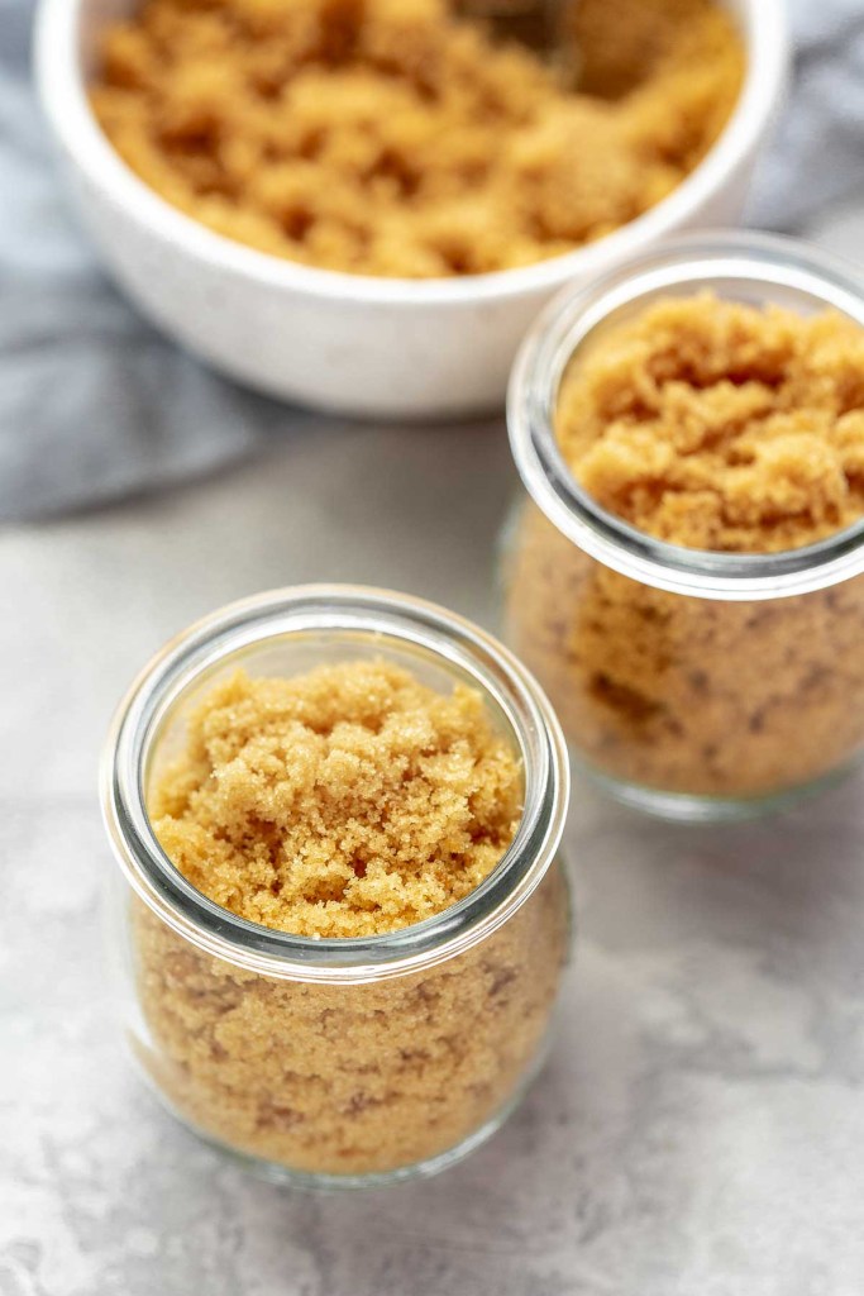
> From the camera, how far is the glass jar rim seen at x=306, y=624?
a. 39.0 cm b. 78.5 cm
a.
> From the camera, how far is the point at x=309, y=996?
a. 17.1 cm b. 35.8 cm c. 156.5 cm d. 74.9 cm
b.
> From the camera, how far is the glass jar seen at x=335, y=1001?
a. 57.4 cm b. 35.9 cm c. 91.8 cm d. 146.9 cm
b.
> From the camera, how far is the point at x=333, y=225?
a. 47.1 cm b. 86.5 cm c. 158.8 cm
a.
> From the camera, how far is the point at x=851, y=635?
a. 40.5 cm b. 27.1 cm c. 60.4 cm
a.
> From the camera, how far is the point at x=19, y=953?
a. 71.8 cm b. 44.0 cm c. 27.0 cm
b.
